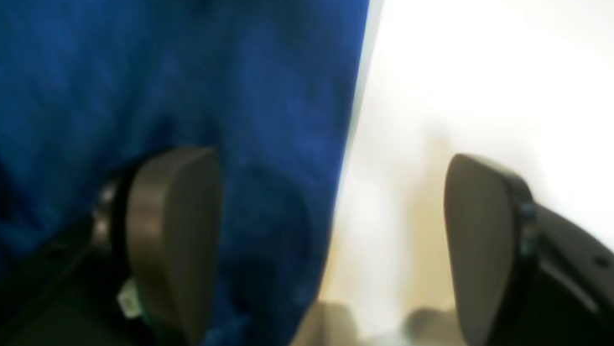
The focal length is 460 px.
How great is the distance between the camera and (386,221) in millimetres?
130

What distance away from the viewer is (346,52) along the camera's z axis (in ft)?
0.410

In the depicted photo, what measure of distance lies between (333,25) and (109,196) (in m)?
0.073

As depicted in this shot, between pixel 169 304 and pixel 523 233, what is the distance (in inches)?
2.52

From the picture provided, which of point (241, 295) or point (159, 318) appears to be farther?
point (241, 295)

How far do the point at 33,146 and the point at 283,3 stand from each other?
0.089 metres

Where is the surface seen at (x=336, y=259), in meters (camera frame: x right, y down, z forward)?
(0.009, 0.026, 0.135)

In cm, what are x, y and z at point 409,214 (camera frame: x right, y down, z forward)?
(2.9, 1.2, 12.8)

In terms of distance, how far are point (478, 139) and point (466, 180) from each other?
0.099 feet

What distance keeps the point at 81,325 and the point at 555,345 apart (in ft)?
0.253

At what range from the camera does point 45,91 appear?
0.475ft

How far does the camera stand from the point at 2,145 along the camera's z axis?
5.88 inches

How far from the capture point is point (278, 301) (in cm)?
13.7

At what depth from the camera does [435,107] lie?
125 mm

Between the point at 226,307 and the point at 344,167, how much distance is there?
0.186 feet

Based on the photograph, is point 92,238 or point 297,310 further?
point 297,310

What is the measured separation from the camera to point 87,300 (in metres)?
0.076

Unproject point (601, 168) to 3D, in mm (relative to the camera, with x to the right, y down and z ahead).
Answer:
(75, -1, 114)

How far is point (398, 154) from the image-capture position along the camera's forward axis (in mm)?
128

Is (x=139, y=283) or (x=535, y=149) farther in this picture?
(x=535, y=149)

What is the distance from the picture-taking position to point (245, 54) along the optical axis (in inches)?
5.21
